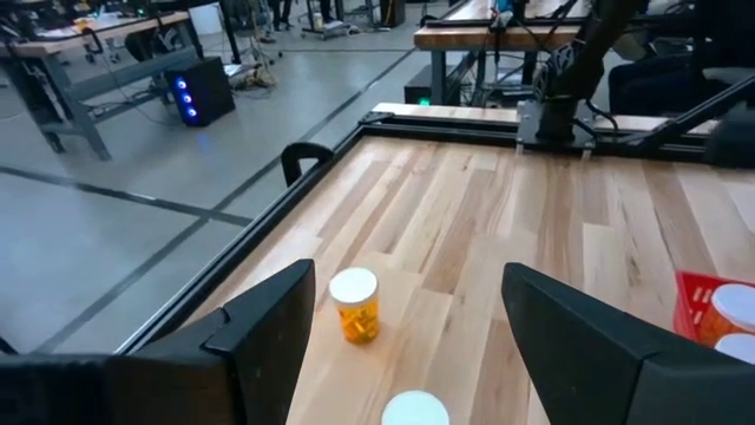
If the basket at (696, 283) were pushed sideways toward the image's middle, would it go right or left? left
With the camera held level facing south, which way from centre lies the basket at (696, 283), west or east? west
